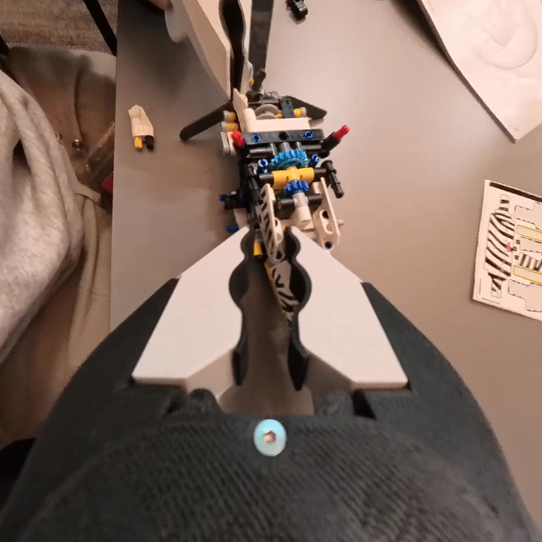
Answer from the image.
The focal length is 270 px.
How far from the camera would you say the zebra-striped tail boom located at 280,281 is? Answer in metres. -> 0.157 meters
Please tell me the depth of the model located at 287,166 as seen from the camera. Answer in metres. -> 0.146 meters
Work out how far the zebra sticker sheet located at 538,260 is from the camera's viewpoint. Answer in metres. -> 0.222 meters
